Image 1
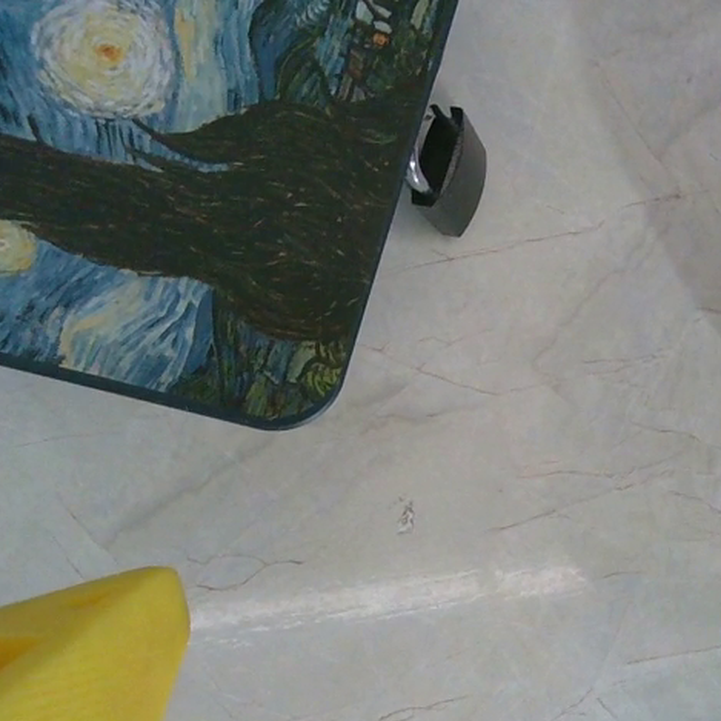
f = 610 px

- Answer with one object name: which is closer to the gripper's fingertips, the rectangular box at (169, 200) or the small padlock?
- the rectangular box
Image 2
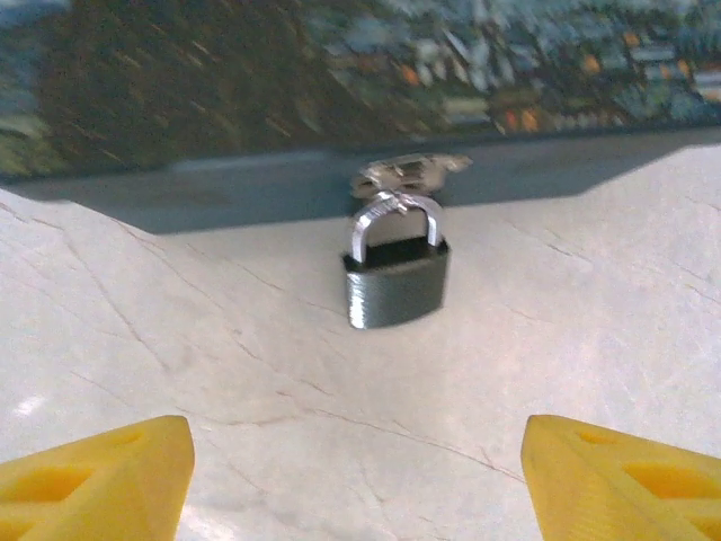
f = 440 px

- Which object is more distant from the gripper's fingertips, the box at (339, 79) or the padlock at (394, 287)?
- the box
